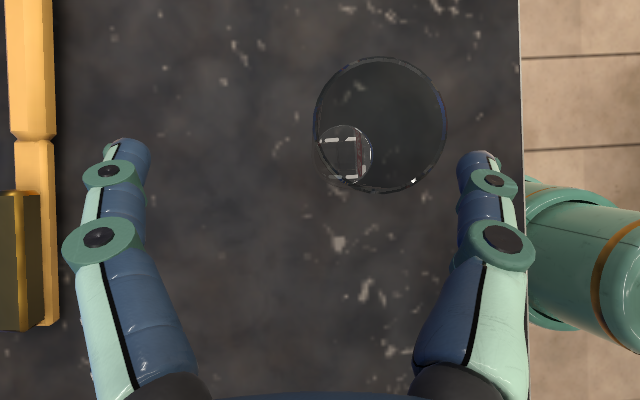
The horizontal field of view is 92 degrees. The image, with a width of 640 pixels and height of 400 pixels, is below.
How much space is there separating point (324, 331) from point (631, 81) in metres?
1.573

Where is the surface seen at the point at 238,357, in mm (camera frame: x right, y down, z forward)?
(-64, 124, 246)

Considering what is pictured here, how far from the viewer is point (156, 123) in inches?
9.24

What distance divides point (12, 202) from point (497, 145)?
34.4cm

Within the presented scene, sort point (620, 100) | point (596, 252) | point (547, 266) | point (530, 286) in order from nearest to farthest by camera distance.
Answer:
1. point (596, 252)
2. point (547, 266)
3. point (530, 286)
4. point (620, 100)

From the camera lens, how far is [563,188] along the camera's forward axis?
19.54 inches

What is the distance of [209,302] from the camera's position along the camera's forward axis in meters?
0.243

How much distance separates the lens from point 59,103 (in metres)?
0.231

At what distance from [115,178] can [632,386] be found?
1.860m

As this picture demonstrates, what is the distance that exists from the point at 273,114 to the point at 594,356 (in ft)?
5.273

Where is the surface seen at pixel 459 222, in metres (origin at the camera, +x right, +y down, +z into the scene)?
(0.033, 0.005, 0.074)

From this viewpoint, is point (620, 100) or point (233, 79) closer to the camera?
point (233, 79)

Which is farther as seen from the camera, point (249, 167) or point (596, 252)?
point (596, 252)

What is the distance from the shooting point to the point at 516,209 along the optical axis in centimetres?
25.1

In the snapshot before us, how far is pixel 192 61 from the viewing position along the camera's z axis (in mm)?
234

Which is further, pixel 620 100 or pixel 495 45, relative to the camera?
pixel 620 100

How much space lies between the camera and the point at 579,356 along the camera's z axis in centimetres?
120.2

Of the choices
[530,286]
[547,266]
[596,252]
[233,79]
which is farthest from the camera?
[530,286]

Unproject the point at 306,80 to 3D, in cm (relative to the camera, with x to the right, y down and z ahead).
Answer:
(-1.0, -9.1, 23.9)

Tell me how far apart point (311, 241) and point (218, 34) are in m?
0.172

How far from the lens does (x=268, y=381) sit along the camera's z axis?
248mm

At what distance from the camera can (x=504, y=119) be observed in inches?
9.75

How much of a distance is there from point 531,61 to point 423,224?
124.5cm
